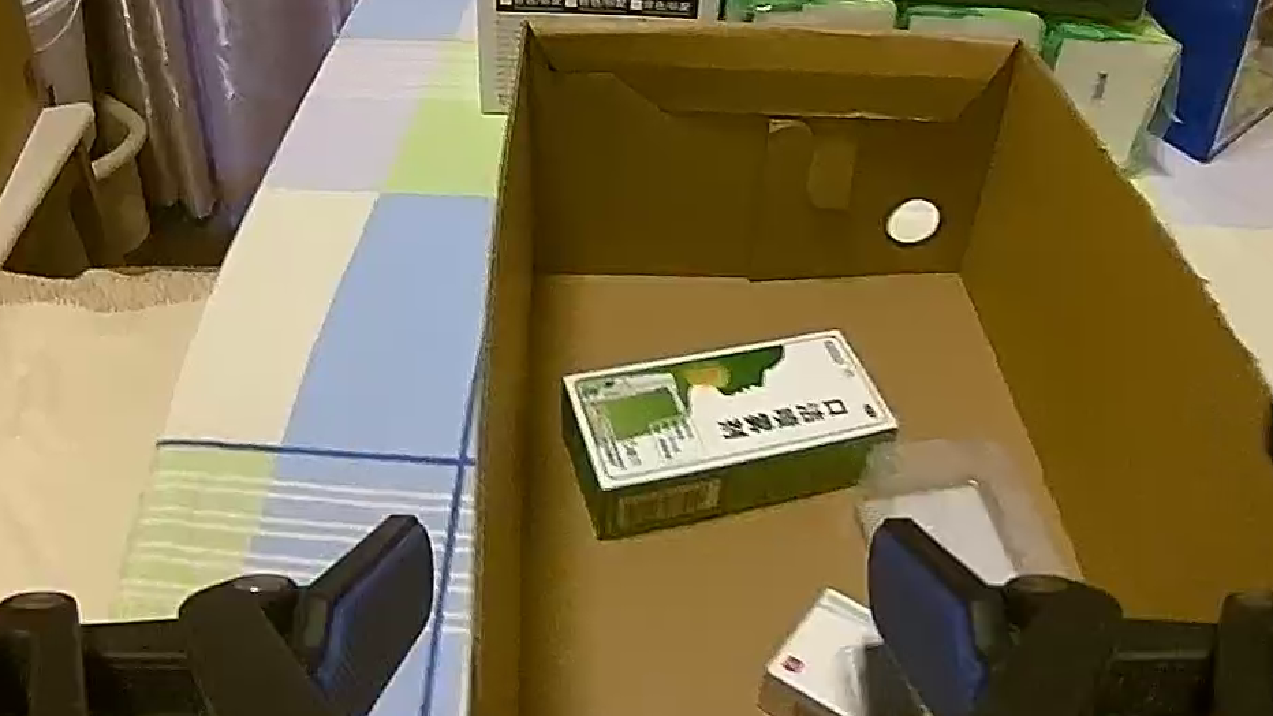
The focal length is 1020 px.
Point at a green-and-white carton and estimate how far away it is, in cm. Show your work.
Location: (700, 435)
Opposite edges: (572, 460), (879, 396)
Size in pixels = √((879 - 572)² + (460 - 396)²) = 314 px
Real size ≈ 11.8 cm
Depth = focal length × real size / size in pixels = 1020 × 11.8 / 314 = 38.3 cm
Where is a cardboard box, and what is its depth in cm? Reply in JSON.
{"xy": [1049, 329], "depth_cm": 39.0}
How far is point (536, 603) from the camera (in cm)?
33.9
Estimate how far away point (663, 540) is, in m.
0.36
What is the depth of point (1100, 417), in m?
0.35
